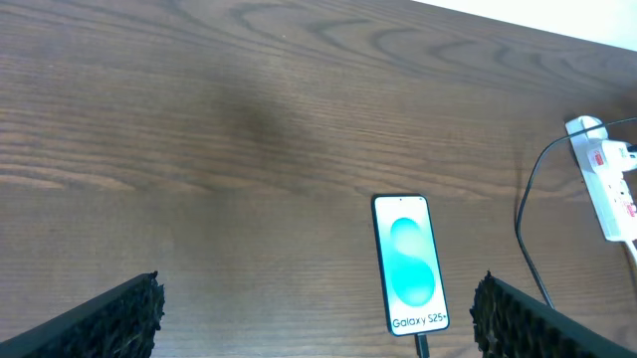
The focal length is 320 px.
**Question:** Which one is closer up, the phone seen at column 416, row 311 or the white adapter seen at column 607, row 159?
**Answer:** the phone

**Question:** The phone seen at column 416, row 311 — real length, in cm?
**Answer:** roughly 15.8 cm

